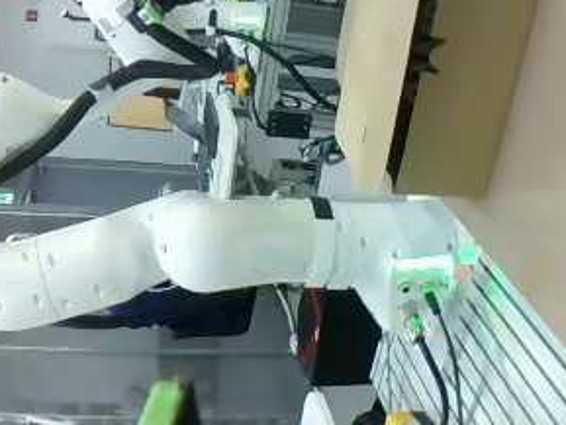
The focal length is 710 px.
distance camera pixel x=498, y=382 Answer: The camera sees pixel x=498, y=382 at a depth of 777mm.
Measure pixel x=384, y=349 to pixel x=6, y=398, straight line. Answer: The estimated distance from pixel x=6, y=398 to pixel x=384, y=349 is 2852mm.
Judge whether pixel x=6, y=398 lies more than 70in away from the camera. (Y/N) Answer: Y.
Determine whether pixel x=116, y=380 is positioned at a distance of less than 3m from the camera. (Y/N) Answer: N.
